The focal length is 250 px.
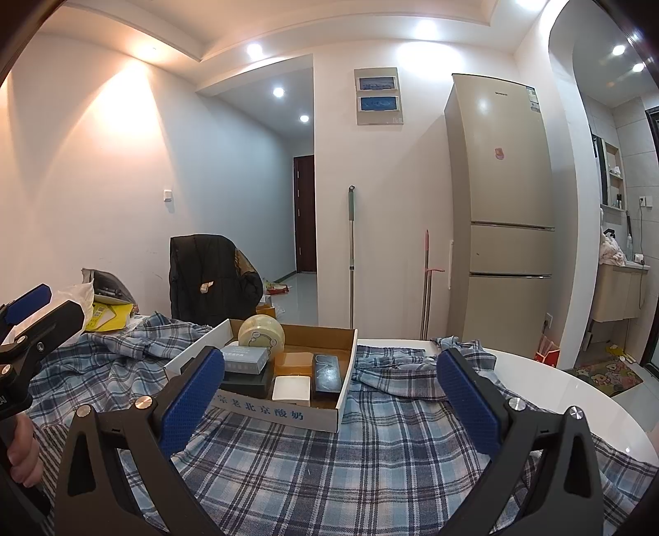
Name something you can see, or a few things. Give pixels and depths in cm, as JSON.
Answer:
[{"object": "grey-blue carton", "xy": [244, 359], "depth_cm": 30.1}, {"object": "black case", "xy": [328, 371], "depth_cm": 30.9}, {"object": "tape roll", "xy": [262, 332], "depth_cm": 34.8}, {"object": "white block", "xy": [291, 388], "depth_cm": 28.5}, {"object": "plaid cloth", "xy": [371, 454], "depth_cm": 20.3}, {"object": "amber block", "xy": [293, 359], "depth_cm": 35.0}]

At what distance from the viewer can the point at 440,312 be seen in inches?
64.02

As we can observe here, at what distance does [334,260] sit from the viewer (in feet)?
5.816

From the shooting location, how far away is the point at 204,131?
208.2 cm

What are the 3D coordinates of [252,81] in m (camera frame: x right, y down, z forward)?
(-0.733, -1.873, 1.847)

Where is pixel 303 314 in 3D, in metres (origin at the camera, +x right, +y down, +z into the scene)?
(-0.258, 0.415, 2.635)

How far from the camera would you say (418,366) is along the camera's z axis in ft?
1.037

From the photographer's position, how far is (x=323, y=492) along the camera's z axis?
0.520 ft

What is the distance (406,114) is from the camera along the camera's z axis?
1.436 meters

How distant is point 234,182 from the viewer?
2.757m

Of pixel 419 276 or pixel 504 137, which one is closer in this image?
pixel 504 137

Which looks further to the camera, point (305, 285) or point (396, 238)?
point (305, 285)

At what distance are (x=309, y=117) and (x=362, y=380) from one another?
11.963ft

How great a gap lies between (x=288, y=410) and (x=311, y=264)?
14.436ft

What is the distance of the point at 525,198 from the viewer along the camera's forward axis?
931 millimetres

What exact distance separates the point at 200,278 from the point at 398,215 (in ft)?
4.418

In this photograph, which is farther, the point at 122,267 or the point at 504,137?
the point at 122,267

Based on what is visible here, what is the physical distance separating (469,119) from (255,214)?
9.519ft
